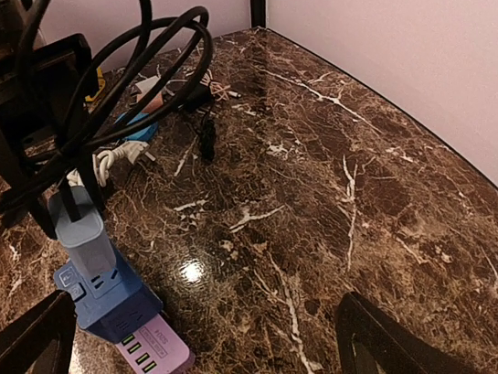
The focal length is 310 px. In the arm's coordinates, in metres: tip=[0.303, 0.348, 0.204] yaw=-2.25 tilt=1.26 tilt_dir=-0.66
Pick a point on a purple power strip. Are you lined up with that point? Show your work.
Purple power strip: at (154, 350)
Where the gripper would land, going straight down: below the image
Gap right in the image ≈ -0.059 m
Gap up in the image ≈ 0.021 m
Image right, in the arm's axes = (cos(yaw), sin(yaw)) = (cos(-2.25), sin(-2.25)) = (-0.628, -0.778)
Image up, in the arm's axes = (-sin(yaw), cos(yaw)) = (0.778, -0.628)
Move = gap right · image right + gap up · image up = -0.059 · (-0.628, -0.778) + 0.021 · (0.778, -0.628) = (0.053, 0.033) m
New position = tip + move = (0.303, 0.348) + (0.053, 0.033) = (0.356, 0.381) m
Distance to move = √(0.053² + 0.033²) = 0.062 m
Lined up (within 0.02 m)? 0.062 ≥ 0.02, so no
